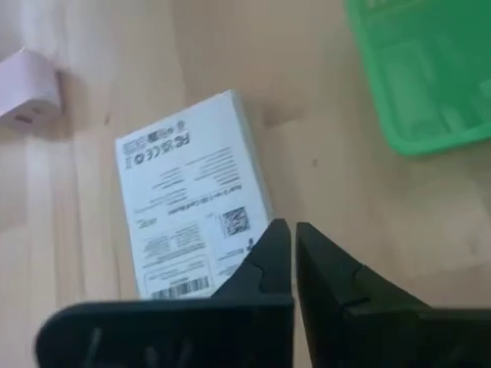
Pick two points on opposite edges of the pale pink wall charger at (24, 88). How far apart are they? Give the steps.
Actual span ≈ 5.5 cm
Edges: (18, 51), (31, 127)
Span in the image = √((31 − 18)² + (127 − 51)²) = 77 px
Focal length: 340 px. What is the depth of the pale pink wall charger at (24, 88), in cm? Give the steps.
Depth = focal length × actual span / span in the image = 340 × 5.5 / 77 = 24.3 cm
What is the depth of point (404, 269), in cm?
16.2
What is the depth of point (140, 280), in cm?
18.5
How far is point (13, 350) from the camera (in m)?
0.22
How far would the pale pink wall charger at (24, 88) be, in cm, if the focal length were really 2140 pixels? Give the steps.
Depth = focal length × actual span / span in the image = 2140 × 5.5 / 77 = 152.9 cm
